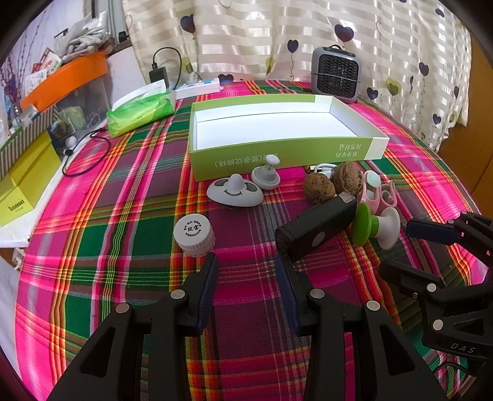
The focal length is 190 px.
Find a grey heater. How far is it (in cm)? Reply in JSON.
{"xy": [336, 68], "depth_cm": 29.9}
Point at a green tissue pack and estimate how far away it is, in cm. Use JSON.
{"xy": [137, 113], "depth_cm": 27.3}
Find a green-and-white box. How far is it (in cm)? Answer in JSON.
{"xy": [233, 133], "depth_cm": 23.8}
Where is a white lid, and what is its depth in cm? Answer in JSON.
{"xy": [192, 233], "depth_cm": 12.3}
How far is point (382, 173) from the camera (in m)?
0.185
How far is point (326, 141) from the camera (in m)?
0.167
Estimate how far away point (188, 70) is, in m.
0.415
